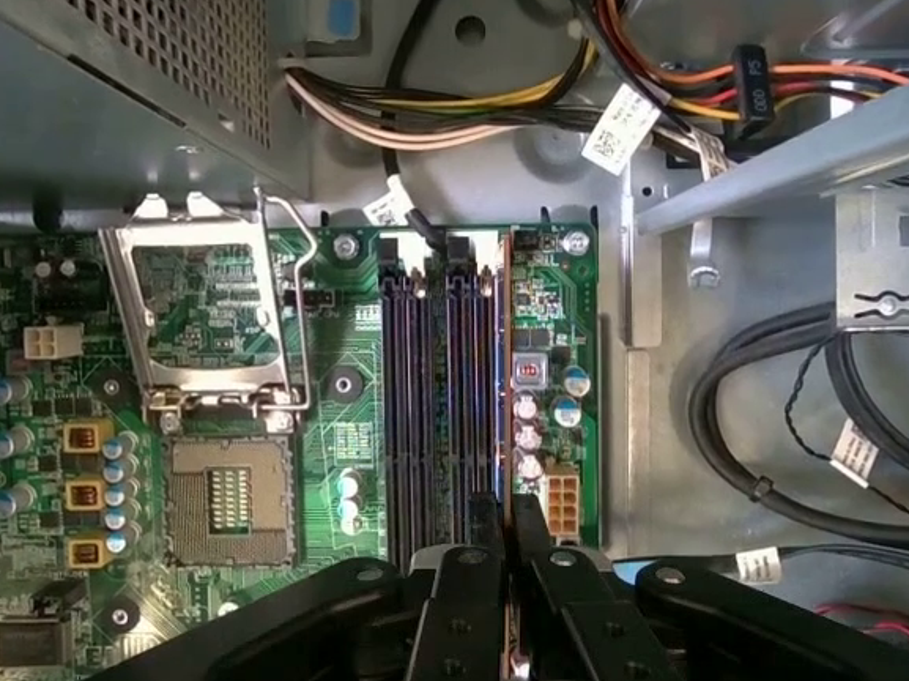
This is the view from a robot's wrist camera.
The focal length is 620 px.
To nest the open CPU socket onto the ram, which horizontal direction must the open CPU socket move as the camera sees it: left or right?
right

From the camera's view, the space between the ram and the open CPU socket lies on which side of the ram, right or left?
left

